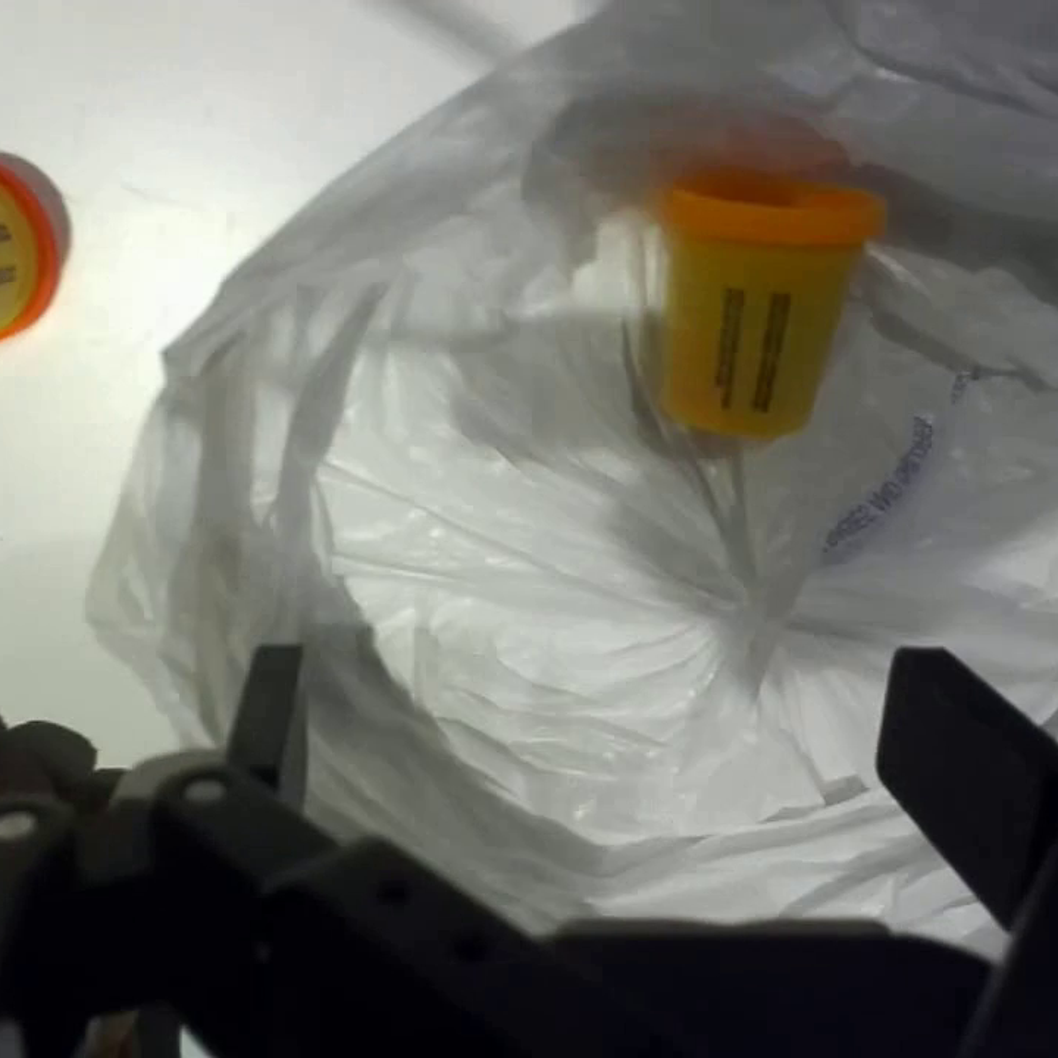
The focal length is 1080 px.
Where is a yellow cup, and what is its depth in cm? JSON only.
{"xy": [766, 232], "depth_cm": 23.9}
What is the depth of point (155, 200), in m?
0.288
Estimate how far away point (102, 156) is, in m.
0.285
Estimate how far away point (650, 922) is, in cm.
33.0
